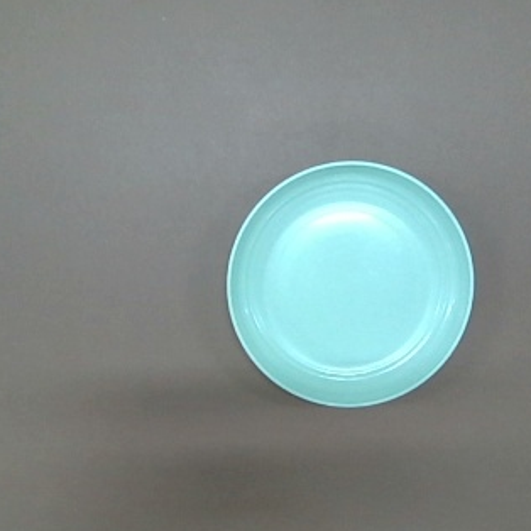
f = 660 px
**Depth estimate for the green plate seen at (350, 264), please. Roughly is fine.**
Looks like 54 centimeters.

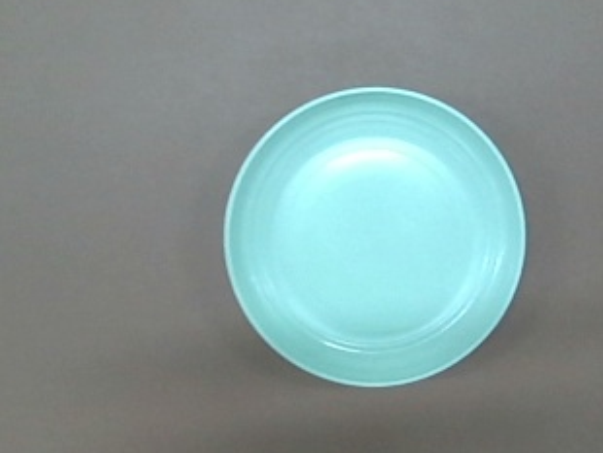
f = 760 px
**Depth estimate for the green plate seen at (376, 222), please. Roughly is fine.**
Looks like 51 centimeters.

